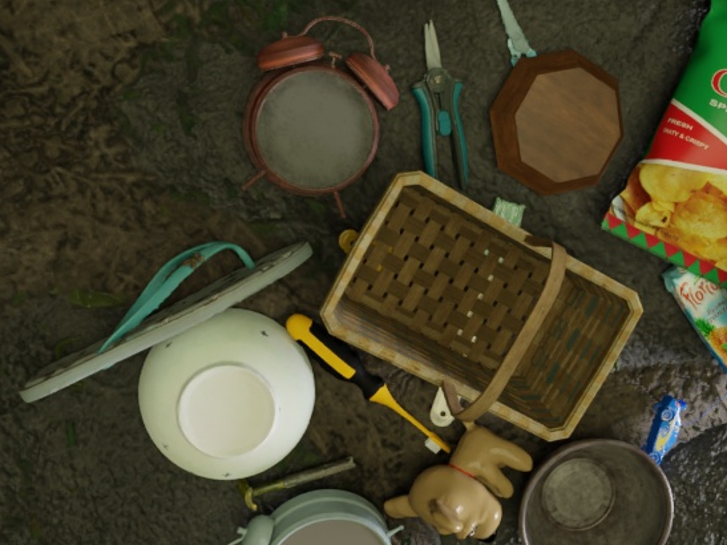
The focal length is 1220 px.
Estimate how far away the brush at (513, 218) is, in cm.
111.0
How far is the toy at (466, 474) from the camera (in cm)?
109.5
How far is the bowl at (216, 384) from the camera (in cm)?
105.0
